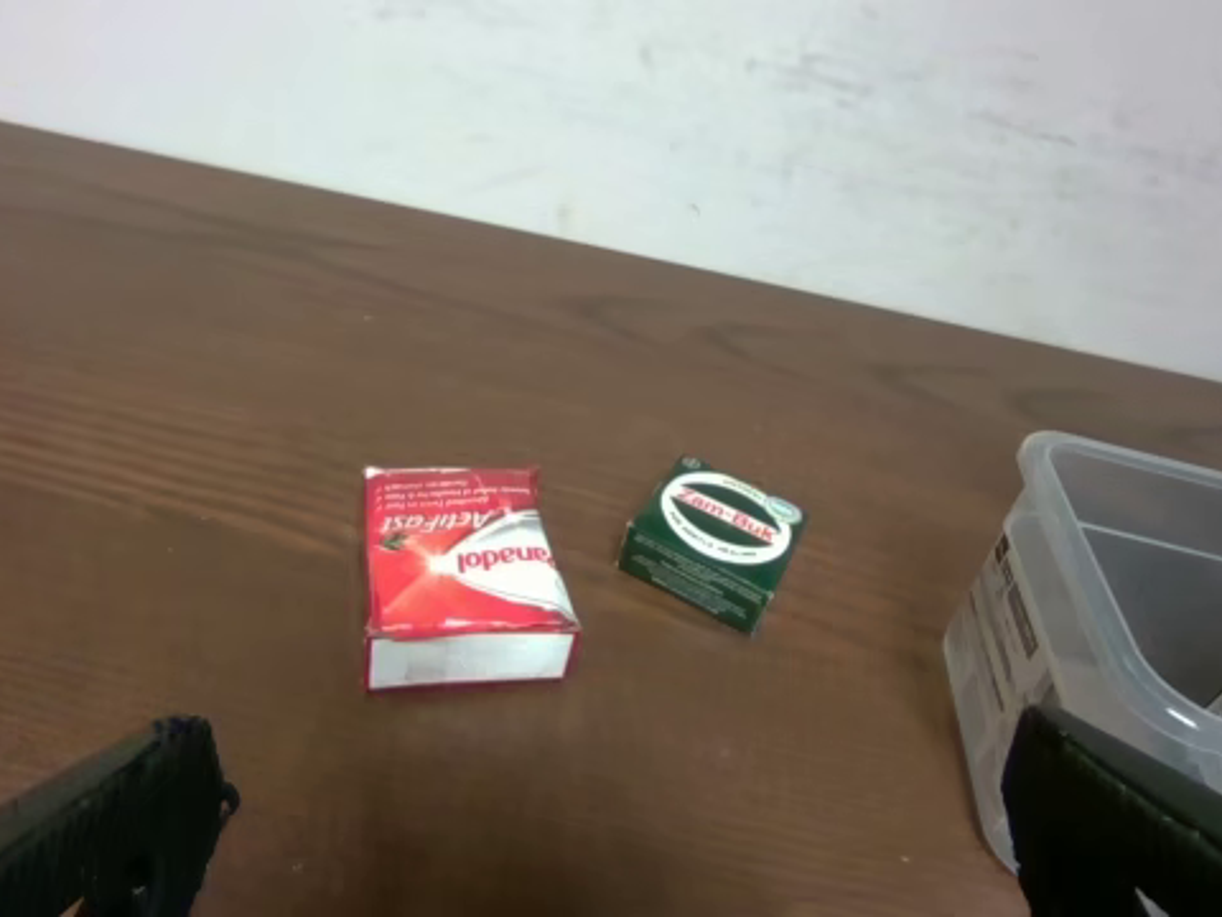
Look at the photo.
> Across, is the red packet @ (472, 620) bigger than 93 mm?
no
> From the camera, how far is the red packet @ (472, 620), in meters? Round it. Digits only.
0.27
